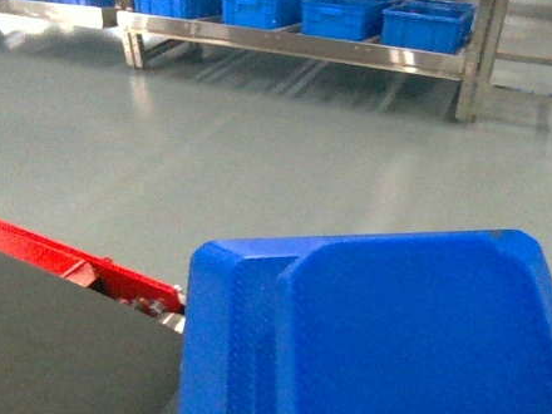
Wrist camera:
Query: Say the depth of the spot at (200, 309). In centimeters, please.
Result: Approximately 6.9 centimeters.
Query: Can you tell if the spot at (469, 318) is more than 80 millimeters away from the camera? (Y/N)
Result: N
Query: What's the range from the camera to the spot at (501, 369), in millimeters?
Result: It's 59 millimeters away.
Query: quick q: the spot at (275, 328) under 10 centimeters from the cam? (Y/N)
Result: Y
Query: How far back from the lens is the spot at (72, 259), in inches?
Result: The spot at (72, 259) sits about 20.0 inches away.
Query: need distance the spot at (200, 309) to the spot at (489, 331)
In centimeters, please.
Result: Straight line: 3.8 centimeters.
